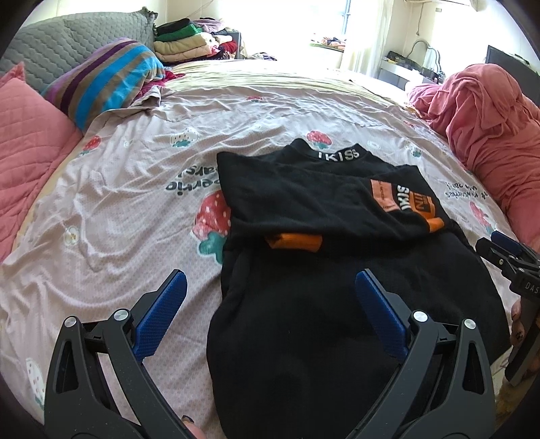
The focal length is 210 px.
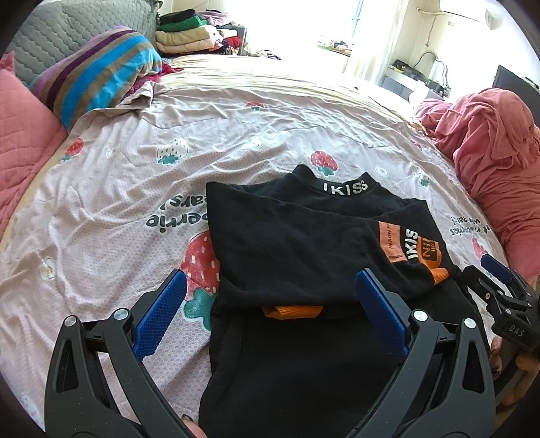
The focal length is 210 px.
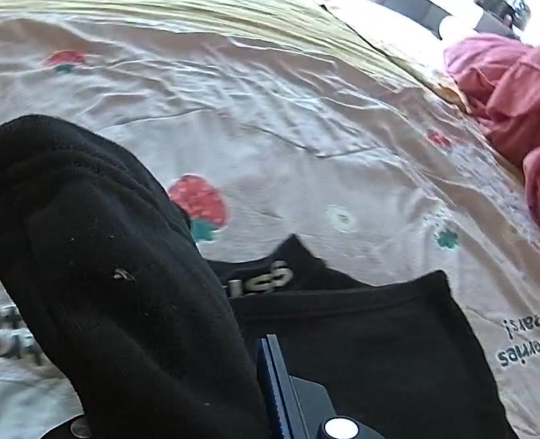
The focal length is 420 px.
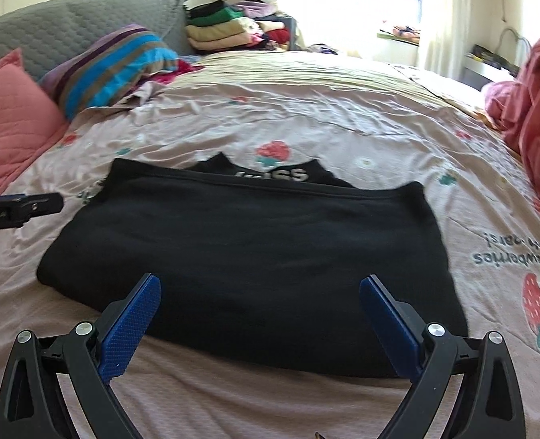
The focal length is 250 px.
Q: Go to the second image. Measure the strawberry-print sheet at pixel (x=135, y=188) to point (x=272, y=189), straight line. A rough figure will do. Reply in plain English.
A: ~204 mm
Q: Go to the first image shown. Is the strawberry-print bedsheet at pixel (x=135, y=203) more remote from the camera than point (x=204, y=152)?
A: No.
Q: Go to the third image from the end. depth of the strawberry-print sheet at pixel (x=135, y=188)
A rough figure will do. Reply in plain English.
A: Looks like 259 mm.
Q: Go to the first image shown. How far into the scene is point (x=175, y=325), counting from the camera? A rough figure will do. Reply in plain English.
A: Its depth is about 150 mm.
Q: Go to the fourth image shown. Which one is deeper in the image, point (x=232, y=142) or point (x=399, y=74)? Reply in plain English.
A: Point (x=399, y=74) is further.
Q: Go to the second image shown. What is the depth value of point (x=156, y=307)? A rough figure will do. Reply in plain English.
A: Depth: 74 mm.
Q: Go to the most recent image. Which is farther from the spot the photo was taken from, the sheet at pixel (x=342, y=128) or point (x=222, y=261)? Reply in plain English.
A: The more distant is the sheet at pixel (x=342, y=128).
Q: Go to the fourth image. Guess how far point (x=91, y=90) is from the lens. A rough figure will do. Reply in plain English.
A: It's 532 mm away.
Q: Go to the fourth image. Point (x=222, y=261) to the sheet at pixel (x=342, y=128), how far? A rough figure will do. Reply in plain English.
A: I get 350 mm.
